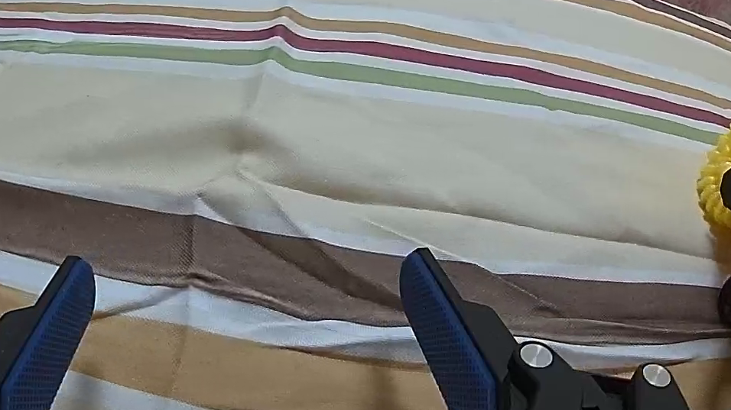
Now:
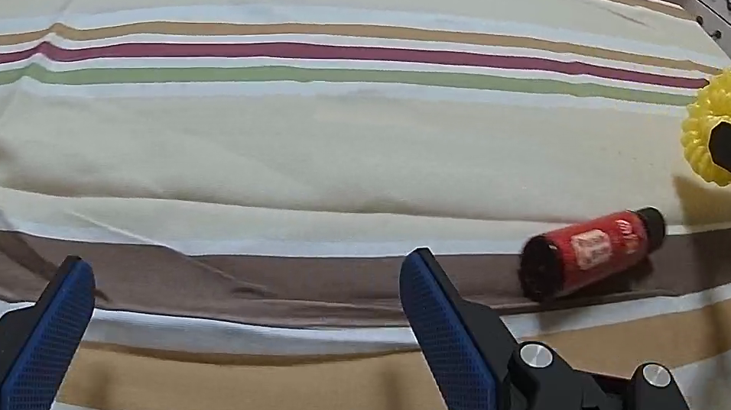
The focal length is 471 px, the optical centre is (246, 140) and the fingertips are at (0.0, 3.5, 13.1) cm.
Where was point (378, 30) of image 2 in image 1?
[594, 66]
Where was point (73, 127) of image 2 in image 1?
[342, 126]
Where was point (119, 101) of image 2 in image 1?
[382, 103]
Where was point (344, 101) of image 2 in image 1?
[586, 134]
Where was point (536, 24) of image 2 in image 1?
[704, 78]
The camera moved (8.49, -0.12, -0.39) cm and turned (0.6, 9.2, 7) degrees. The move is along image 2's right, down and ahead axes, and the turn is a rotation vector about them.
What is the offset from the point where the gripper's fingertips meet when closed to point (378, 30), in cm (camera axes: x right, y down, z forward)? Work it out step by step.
In image 1: (594, 66)
Lens distortion: too large to triangulate
Depth by eye ≈ 24.8 cm
Right of the camera ≈ 7.3 cm
Down from the camera ≈ -6.1 cm
Offset = (right, down, depth) − fingertips = (7.3, -6.1, 24.8) − (0.0, 3.5, 13.1) = (7.3, -9.6, 11.7) cm
Between the fingers? no
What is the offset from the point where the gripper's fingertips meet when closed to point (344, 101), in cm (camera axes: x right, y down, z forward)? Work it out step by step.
In image 1: (586, 134)
Lens distortion: too large to triangulate
Depth by eye ≈ 20.7 cm
Right of the camera = (x − centre x) × depth ÷ focal length = (344 − 246) × 20.7 ÷ 471 = 4.3 cm
Down from the camera = (y − centre y) × depth ÷ focal length = (101 − 140) × 20.7 ÷ 471 = -1.7 cm
Offset = (right, down, depth) − fingertips = (4.3, -1.7, 20.7) − (0.0, 3.5, 13.1) = (4.3, -5.2, 7.6) cm
Between the fingers? no
